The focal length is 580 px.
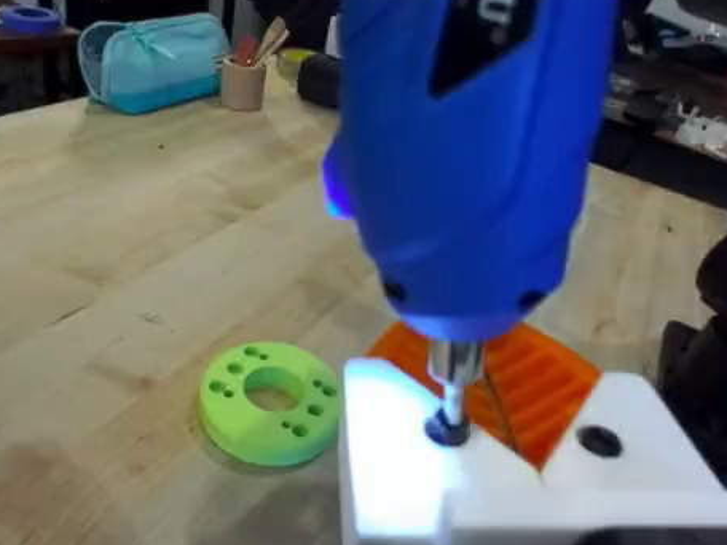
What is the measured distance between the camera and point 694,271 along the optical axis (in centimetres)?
67.0

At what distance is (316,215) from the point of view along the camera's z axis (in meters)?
0.581

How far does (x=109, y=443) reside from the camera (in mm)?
312

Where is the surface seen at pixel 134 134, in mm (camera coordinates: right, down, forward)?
(-259, -156, 642)

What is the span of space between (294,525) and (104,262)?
0.262 m

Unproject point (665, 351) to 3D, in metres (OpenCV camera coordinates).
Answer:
(0.246, 0.065, 0.494)

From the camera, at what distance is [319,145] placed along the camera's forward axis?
734mm

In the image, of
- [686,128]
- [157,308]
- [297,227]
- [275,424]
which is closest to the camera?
[275,424]

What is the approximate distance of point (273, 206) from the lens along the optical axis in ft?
1.896

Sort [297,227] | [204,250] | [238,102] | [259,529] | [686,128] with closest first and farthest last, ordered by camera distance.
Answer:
1. [259,529]
2. [204,250]
3. [297,227]
4. [238,102]
5. [686,128]

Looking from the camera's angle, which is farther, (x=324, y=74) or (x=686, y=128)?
(x=686, y=128)

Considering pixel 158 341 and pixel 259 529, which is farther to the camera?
pixel 158 341

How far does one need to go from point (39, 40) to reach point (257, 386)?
4.314 ft

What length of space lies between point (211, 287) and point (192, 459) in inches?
6.41

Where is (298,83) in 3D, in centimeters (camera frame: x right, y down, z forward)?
(-9.6, -27.7, 85.2)

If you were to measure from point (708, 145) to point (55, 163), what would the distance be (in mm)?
1396

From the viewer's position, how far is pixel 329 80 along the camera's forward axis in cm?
83.1

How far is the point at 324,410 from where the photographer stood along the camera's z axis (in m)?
0.346

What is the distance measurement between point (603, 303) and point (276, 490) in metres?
0.379

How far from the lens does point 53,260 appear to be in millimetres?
431

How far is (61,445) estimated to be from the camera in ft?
0.996

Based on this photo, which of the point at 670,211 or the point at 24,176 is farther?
the point at 670,211

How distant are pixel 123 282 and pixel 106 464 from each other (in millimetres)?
165
